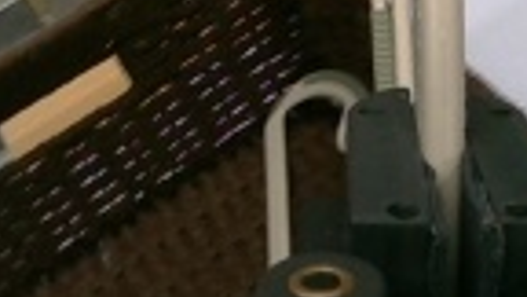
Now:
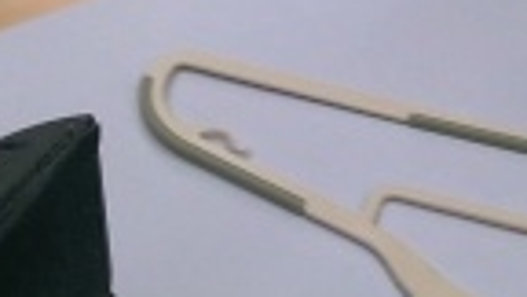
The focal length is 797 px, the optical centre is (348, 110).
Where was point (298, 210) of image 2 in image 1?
out of view
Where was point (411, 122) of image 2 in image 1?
out of view
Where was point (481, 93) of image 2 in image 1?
out of view
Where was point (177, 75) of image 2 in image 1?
out of view
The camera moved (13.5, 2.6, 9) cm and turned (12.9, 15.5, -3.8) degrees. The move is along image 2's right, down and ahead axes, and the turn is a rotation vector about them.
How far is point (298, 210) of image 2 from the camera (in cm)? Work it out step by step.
In image 1: out of view, so can't triangulate
Depth by eye ≈ 33.6 cm
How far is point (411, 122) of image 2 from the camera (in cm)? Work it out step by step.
In image 1: out of view, so can't triangulate
Depth by eye ≈ 38.3 cm
